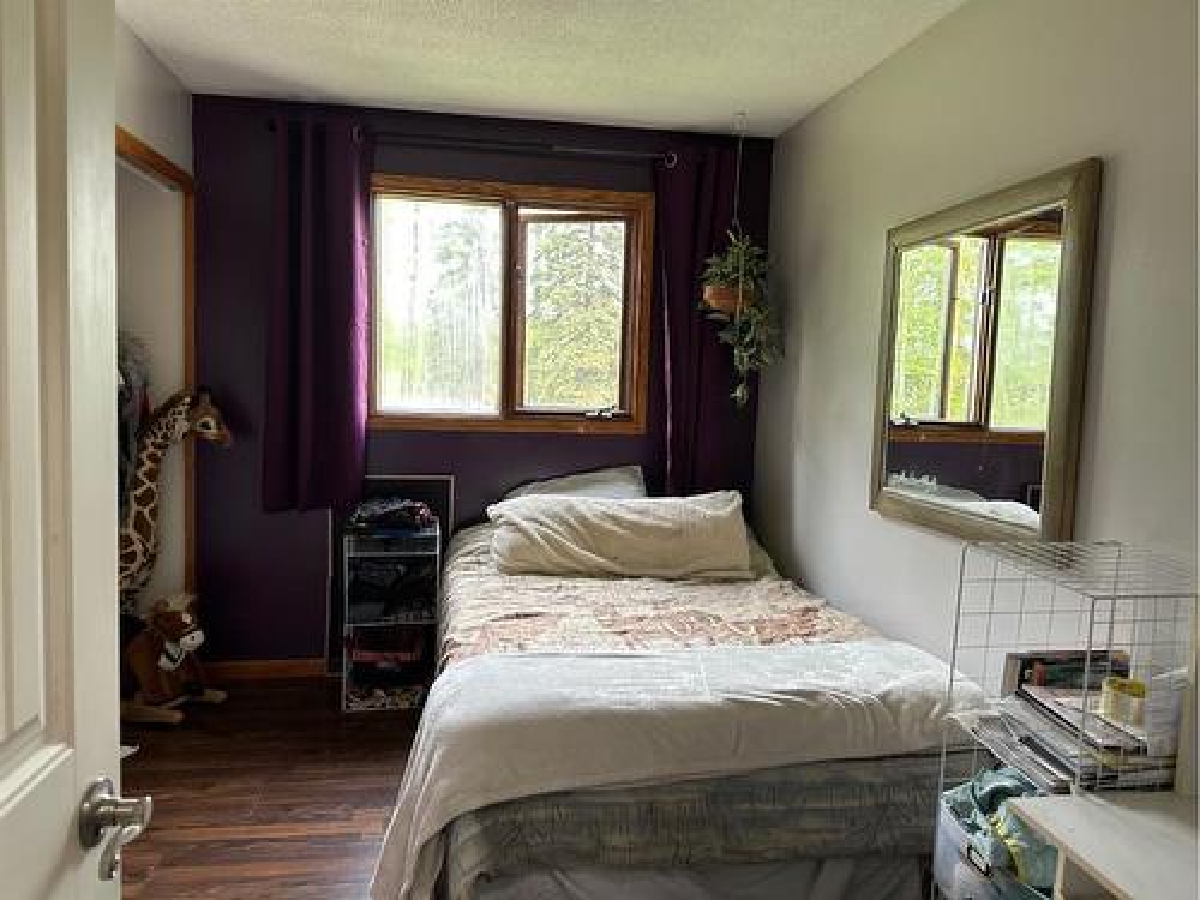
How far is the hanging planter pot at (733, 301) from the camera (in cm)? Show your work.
Edge pixels: (701, 290), (756, 300)
True size ≈ 23.0 cm
Size in the image = sqrt((756 - 701)^2 + (300 - 290)^2) = 56 px
Focal length ≈ 810 px
Distance = focal length * true size / size in the image = 810 * 23.0 / 56 = 332.7 cm
